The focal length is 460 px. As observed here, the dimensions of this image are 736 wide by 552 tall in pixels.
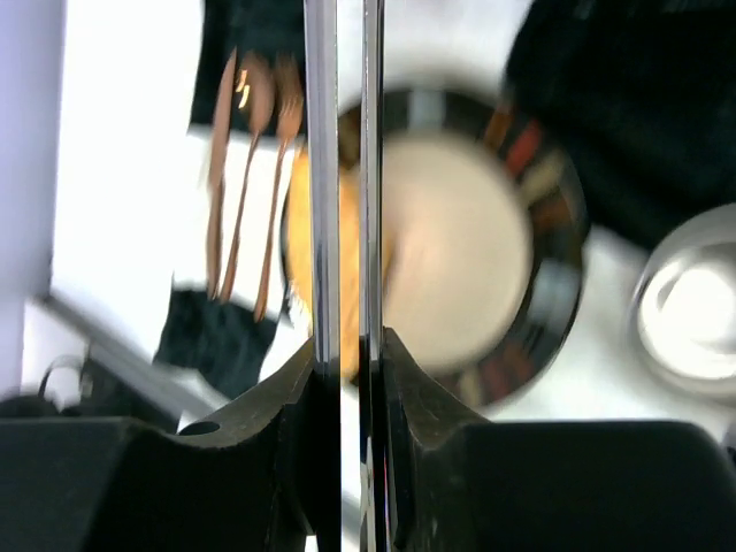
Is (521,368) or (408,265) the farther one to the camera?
(408,265)

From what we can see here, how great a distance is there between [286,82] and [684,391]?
0.334 m

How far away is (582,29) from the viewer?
238mm

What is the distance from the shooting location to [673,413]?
234mm

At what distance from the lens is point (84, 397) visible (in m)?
0.541

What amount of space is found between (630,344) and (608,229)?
2.49 inches

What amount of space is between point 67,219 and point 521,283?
2.006 feet

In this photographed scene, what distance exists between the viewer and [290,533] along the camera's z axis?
0.069 meters

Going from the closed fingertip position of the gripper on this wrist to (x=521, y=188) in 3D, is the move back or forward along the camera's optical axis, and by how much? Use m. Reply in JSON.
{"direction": "forward", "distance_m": 0.110}

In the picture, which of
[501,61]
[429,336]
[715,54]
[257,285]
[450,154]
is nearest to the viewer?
[715,54]

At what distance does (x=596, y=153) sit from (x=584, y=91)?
0.110 ft

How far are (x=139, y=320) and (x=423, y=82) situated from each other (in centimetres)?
42.8

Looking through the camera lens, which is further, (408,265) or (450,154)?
(408,265)

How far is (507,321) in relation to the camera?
27.6 cm

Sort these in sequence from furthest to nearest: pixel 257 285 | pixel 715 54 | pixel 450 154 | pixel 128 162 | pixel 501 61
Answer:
pixel 128 162 → pixel 257 285 → pixel 450 154 → pixel 501 61 → pixel 715 54

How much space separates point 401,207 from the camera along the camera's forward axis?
1.027 feet

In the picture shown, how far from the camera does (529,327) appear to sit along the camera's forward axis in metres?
0.264

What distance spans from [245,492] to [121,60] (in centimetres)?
59.1

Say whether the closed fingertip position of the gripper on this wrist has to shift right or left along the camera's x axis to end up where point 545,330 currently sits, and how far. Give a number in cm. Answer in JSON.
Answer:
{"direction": "right", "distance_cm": 10.4}

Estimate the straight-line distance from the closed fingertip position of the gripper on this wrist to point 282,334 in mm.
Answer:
255

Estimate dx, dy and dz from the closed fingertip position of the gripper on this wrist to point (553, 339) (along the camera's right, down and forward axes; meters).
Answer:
(0.107, 0.014, 0.103)

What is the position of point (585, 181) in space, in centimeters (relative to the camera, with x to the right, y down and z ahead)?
(11.5, -5.2, 24.1)

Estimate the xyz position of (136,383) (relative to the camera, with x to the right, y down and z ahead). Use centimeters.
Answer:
(-28.0, 12.5, 53.9)

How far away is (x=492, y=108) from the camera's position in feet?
0.838

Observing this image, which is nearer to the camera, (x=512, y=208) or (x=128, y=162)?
(x=512, y=208)

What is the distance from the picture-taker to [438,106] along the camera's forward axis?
0.277m

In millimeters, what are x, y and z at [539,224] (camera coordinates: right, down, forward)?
(95, -31, 255)
